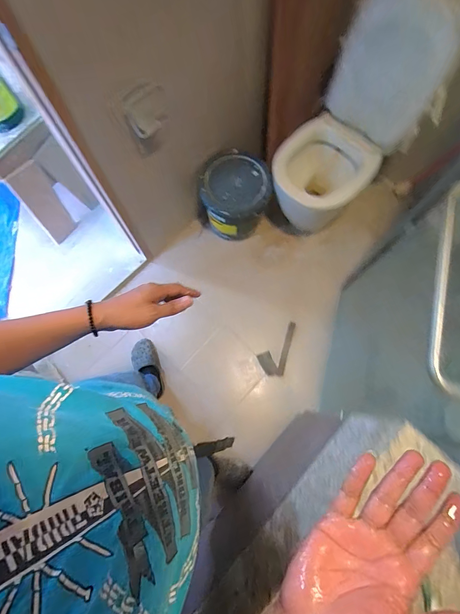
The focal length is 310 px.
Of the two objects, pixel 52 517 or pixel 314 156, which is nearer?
pixel 52 517

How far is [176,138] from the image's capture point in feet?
3.78

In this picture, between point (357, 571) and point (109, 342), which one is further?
point (109, 342)

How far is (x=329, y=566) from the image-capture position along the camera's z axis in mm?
266

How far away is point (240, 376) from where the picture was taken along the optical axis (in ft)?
4.80

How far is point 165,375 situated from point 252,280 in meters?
0.62

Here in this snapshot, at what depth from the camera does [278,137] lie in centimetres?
149.1

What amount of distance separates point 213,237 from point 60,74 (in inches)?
33.77

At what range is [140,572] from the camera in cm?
23.0

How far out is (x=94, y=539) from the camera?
21.1 cm

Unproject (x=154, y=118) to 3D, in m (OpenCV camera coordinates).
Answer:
(-0.246, -0.611, 1.002)

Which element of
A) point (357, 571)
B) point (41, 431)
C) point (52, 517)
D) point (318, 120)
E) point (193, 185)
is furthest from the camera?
point (193, 185)

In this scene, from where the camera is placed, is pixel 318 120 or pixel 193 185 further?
pixel 193 185

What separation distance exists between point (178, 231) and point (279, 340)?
0.76 meters

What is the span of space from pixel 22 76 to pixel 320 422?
4.271 feet

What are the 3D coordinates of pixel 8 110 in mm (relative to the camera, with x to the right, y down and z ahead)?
(-757, -670, 1058)

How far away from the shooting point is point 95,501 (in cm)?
23.2

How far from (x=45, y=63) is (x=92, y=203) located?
0.71 metres

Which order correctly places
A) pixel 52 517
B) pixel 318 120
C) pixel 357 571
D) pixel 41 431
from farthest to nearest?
pixel 318 120
pixel 357 571
pixel 41 431
pixel 52 517

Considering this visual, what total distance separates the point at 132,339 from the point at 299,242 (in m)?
0.96

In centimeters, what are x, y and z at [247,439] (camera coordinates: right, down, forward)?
(7.7, 57.2, 134.0)

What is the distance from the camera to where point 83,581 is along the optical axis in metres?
0.19

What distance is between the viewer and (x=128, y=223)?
59.48 inches
